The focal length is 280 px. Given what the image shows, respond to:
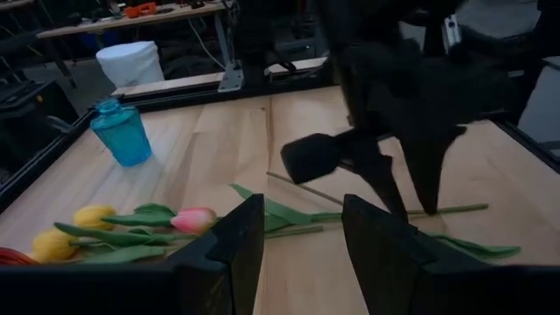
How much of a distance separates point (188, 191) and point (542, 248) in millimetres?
387

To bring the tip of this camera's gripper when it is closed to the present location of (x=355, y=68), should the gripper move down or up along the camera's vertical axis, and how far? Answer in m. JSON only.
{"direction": "up", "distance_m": 0.086}

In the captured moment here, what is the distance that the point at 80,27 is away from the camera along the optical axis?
8.697 ft

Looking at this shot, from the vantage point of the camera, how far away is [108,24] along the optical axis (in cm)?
250.5

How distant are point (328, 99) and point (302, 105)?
5.2 centimetres

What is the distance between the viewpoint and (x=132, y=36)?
283.6cm

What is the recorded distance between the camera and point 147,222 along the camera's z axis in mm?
328

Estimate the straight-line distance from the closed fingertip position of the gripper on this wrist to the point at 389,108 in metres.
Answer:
0.12

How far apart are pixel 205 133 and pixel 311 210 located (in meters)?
0.27

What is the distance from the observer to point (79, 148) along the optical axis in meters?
0.54

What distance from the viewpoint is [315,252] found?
28.3cm

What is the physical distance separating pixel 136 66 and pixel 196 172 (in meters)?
2.17

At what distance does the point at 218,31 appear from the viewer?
2854 millimetres

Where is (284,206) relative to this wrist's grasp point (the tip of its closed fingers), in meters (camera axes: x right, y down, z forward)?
(-0.007, 0.034, 0.216)

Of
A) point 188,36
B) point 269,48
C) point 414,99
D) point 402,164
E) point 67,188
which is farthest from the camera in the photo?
point 188,36

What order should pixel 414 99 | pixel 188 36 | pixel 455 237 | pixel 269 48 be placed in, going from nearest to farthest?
pixel 414 99 → pixel 455 237 → pixel 269 48 → pixel 188 36

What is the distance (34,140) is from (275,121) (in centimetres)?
233.7

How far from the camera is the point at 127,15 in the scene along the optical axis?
8.436 feet

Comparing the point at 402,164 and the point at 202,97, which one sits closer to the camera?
the point at 402,164

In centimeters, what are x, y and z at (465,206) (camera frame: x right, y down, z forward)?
(19.4, 4.9, 29.8)

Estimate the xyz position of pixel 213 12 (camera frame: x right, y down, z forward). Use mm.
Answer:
(-631, -1369, 2608)

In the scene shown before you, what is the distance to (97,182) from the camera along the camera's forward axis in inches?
17.14

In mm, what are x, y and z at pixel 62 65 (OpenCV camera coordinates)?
(-2726, -1184, 3481)

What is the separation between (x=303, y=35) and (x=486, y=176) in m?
3.42

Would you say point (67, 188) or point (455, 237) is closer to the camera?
point (455, 237)

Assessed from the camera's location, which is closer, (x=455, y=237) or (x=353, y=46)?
(x=353, y=46)

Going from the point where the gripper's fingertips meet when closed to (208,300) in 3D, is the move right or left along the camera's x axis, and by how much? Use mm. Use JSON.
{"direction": "left", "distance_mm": 22}
